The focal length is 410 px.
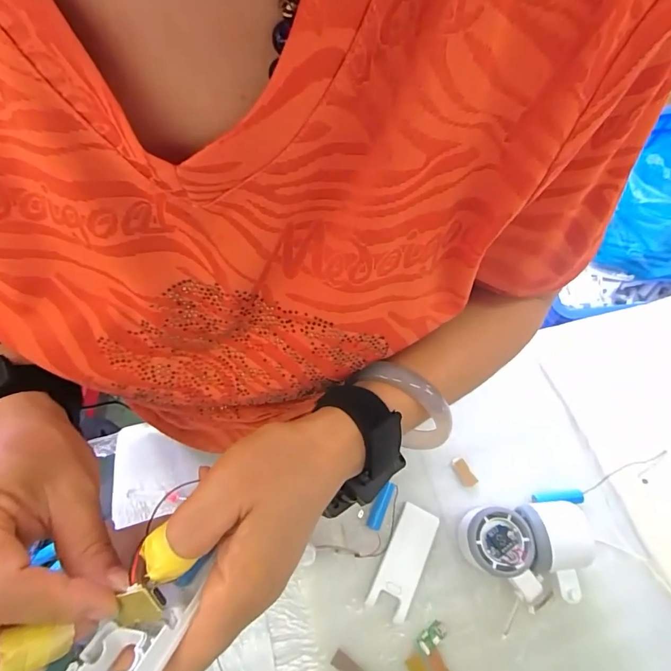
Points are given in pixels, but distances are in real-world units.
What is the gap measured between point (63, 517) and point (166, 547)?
58mm

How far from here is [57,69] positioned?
5.35 inches

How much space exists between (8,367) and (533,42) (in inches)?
11.55

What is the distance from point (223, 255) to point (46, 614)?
15.8 cm

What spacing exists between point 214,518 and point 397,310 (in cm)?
12.8

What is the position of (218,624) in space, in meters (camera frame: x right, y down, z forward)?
(-0.049, 0.120, 0.172)

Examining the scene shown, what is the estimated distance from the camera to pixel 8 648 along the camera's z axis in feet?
0.513

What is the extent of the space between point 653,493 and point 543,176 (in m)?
0.435

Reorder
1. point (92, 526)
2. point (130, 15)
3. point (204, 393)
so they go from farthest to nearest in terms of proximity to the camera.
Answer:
point (204, 393) > point (92, 526) > point (130, 15)

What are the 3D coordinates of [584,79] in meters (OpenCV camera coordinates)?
(0.085, -0.087, 0.141)

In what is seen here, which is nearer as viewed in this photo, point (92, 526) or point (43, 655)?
point (43, 655)

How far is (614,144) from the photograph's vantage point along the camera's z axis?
0.172 m

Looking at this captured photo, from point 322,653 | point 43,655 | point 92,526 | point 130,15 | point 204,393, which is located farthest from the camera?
point 322,653

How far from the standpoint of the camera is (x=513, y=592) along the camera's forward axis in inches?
15.37

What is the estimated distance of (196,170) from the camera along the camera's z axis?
0.151 m

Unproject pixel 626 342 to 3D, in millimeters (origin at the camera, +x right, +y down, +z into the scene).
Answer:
(363, 9, 516)

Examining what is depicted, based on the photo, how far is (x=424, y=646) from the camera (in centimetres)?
38.2

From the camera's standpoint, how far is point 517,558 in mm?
376

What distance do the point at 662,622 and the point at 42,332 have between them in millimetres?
562

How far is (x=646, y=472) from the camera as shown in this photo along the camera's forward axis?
1.444ft

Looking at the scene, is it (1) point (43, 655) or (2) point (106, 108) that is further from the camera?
(1) point (43, 655)

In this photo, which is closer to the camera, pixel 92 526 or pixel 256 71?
pixel 256 71

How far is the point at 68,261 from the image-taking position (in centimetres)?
19.4
